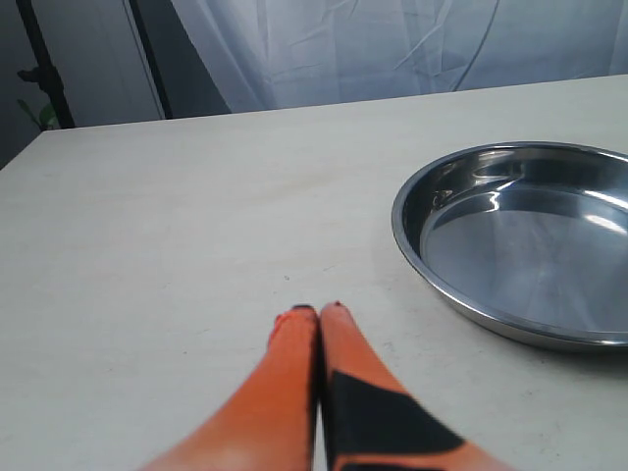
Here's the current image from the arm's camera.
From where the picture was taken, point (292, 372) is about 0.08 m away.
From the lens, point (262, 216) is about 0.48 m away.
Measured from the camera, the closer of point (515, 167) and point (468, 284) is point (468, 284).
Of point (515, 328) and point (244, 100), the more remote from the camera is point (244, 100).
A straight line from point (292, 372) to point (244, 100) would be 0.84 m long.
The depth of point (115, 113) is 1.19 m.
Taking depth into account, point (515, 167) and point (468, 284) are 0.16 m apart.
